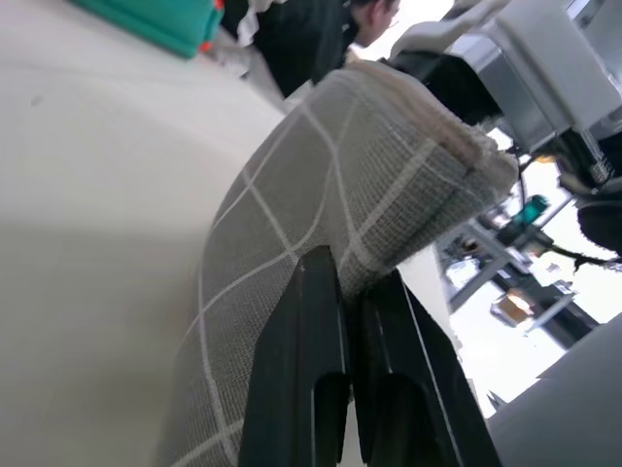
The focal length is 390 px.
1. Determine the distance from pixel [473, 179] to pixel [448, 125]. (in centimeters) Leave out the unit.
1.0
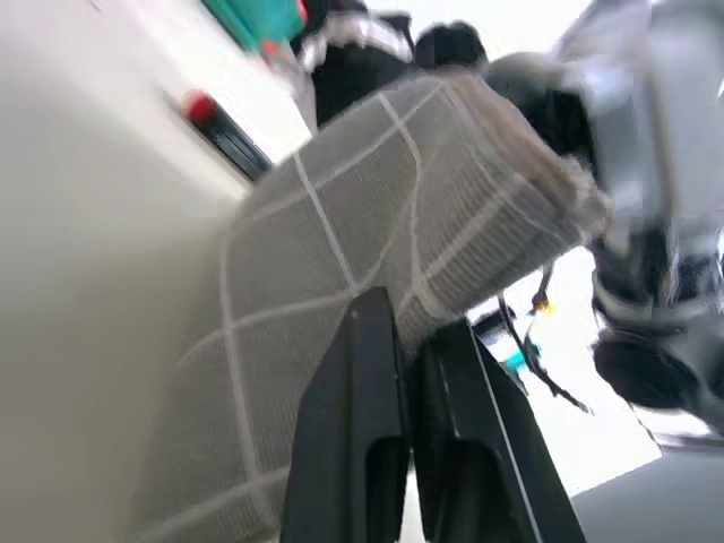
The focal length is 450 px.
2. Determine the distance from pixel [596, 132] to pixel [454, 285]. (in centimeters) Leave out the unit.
7.1
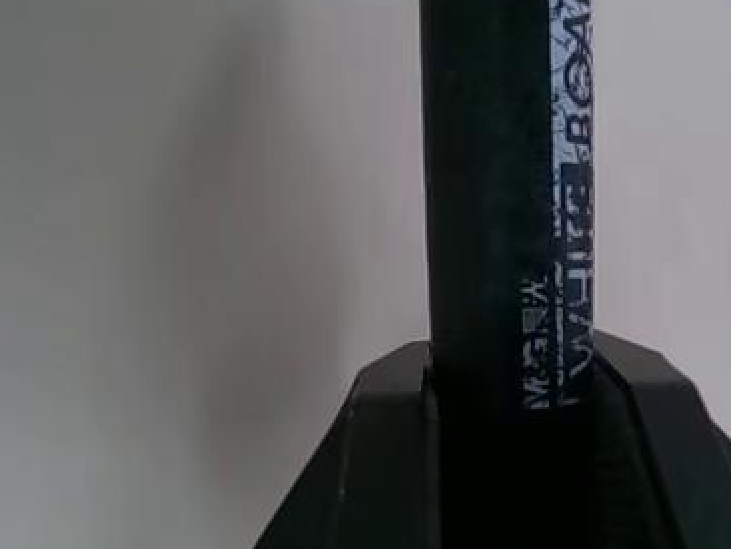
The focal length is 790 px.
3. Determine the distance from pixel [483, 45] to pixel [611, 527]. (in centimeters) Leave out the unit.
4.7
